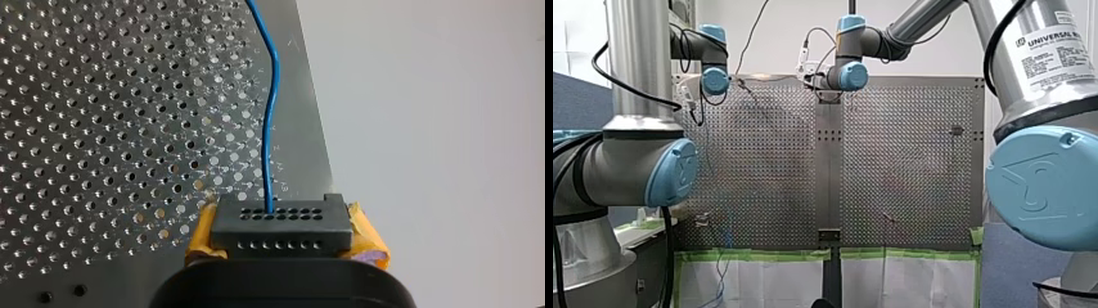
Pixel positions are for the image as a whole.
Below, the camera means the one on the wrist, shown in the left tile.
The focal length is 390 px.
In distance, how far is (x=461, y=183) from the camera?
1.354 feet

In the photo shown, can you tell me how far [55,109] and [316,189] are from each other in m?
0.261

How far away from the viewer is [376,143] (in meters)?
0.404

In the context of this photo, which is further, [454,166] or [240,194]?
[454,166]

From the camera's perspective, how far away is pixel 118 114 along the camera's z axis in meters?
0.375

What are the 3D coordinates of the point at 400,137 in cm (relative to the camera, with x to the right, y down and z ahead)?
(13.2, -2.8, 40.7)

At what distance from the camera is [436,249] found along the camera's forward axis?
41.4 centimetres

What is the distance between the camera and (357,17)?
40.6 centimetres

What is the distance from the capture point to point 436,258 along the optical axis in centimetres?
41.5

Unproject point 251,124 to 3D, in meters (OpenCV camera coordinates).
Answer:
(-0.023, -0.039, 0.383)

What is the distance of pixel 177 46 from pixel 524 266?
437mm

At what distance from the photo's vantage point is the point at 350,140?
1.314ft

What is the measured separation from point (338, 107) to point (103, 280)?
283 mm

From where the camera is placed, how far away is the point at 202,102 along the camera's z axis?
1.254ft

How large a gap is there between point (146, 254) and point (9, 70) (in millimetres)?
216

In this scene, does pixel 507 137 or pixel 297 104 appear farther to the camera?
pixel 507 137
